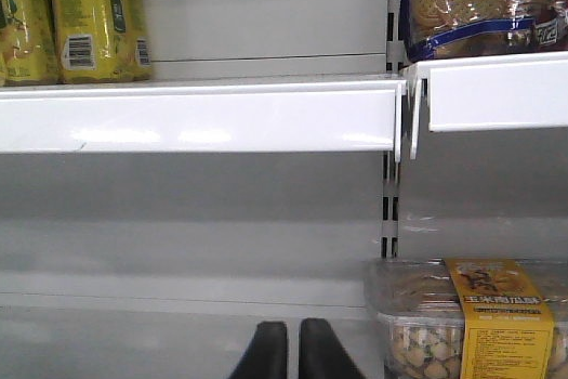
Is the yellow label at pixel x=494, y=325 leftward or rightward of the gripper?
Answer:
Right.
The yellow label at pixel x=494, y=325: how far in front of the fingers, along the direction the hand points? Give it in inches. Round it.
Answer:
12 in.
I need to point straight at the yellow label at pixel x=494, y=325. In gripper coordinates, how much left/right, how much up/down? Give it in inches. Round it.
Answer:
7 in right, 7 in down.
